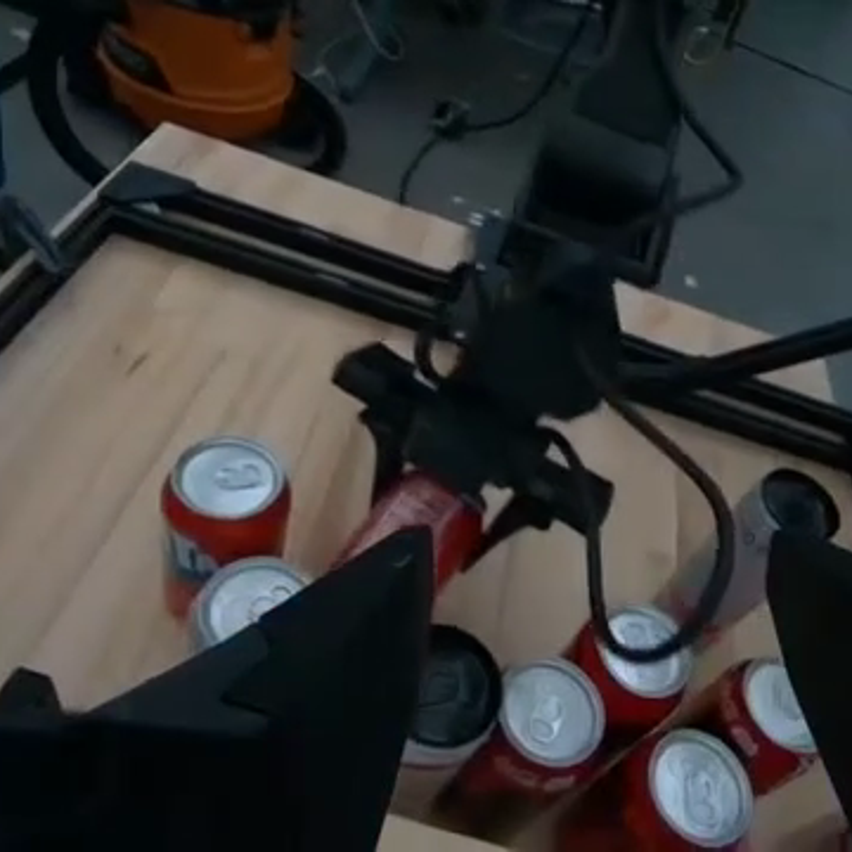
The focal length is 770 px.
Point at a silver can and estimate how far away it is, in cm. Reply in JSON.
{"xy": [261, 581], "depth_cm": 36.4}
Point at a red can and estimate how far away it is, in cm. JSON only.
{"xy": [640, 689], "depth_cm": 39.1}
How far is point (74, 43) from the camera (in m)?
1.96
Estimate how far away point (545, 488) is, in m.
0.43
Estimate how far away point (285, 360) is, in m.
0.62
